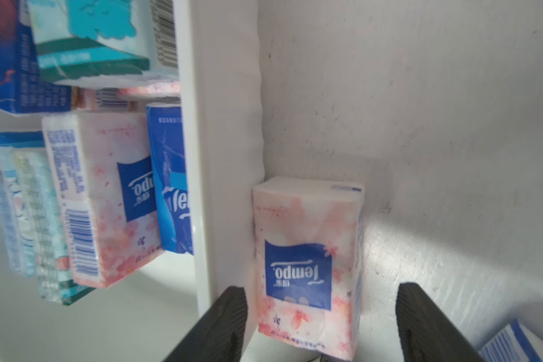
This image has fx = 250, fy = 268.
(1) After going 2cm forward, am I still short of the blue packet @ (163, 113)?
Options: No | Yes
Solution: Yes
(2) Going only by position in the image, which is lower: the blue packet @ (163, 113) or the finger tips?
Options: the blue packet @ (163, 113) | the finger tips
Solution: the finger tips
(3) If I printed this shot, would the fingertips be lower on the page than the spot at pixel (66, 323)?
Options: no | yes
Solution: no
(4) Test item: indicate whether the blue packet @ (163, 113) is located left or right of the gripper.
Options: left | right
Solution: left
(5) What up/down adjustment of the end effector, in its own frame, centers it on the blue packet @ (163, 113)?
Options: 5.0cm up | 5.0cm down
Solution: 5.0cm up
